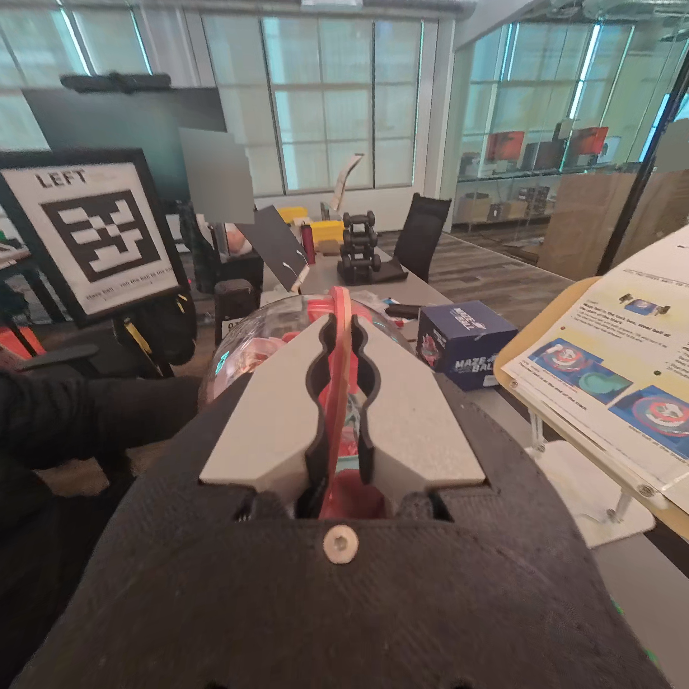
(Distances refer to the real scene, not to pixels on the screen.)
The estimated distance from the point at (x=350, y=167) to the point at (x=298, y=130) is 304 cm.
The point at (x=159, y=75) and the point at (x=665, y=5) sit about 601 cm from each other.
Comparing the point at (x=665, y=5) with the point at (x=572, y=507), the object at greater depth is the point at (x=665, y=5).
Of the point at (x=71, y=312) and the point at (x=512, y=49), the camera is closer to the point at (x=71, y=312).
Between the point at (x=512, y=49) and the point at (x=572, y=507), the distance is 616 cm.
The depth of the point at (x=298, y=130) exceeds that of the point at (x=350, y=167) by 223 cm.
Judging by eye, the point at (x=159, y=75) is 266 cm from the camera.
